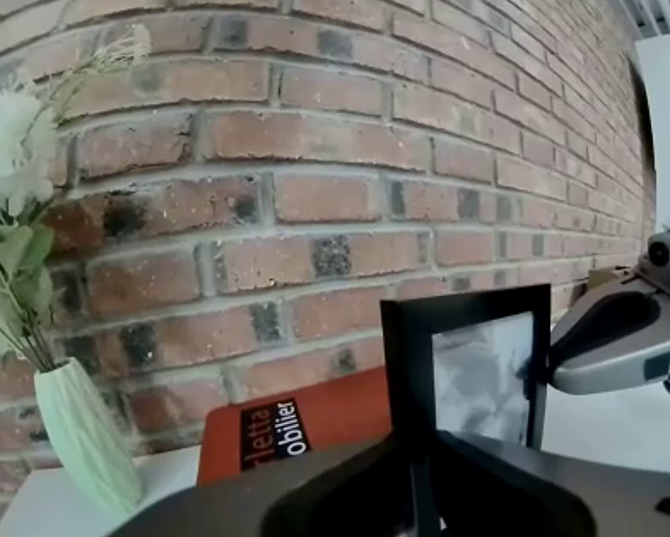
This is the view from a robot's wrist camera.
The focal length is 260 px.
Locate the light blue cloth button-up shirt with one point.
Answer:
No light blue cloth button-up shirt in this image
What is the depth value of the brick wall located at (293, 82) (mm)?
Answer:
243 mm
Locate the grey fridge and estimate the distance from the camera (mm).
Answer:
Can't see any grey fridge
